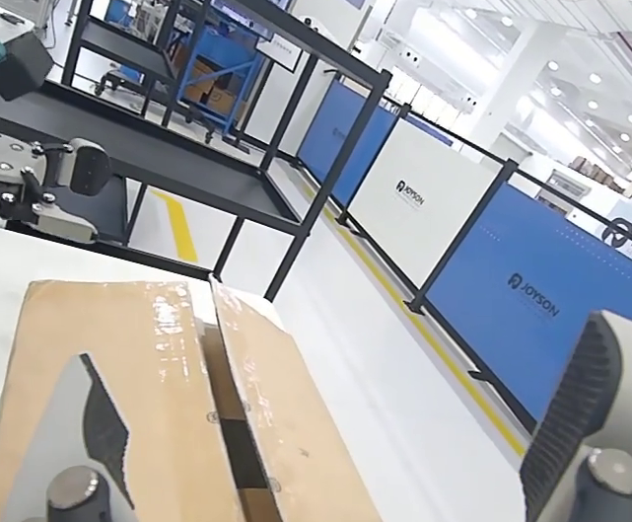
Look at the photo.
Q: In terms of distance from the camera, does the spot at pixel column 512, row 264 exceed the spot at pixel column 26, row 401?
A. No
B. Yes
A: B
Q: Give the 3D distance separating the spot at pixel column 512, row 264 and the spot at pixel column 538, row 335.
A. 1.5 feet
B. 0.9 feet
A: A
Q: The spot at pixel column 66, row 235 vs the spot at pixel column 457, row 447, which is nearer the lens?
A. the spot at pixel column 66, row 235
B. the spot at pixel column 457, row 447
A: A
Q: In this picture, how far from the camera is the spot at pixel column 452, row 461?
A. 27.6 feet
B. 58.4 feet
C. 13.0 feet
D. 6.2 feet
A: D
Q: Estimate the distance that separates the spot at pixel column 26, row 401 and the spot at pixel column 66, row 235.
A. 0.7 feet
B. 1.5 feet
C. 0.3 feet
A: A
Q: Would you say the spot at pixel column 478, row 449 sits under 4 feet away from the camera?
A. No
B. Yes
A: A
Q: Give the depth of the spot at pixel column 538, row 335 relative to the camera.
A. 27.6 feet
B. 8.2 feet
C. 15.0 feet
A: B
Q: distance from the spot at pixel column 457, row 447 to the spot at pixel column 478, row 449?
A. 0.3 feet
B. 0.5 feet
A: B
